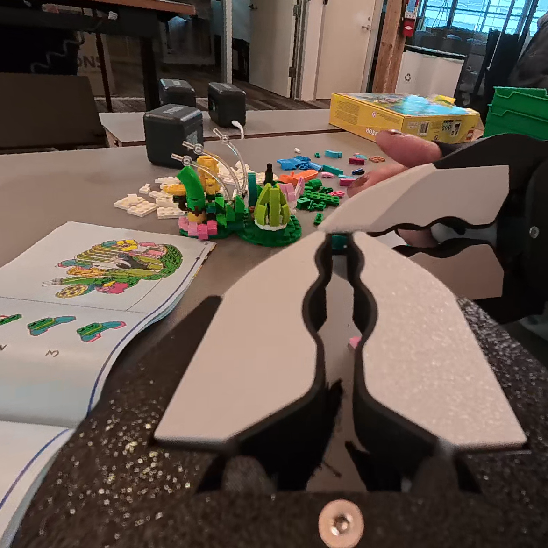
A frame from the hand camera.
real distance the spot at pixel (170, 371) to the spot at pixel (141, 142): 54.9 cm
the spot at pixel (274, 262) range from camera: 11.0 cm
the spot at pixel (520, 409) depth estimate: 6.3 cm
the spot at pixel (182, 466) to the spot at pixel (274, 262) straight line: 5.9 cm
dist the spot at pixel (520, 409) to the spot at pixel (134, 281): 26.9 cm
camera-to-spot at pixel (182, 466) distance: 6.4 cm
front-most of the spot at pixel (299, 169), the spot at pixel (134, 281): The spot at pixel (134, 281)
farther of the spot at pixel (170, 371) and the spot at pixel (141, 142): The spot at pixel (141, 142)
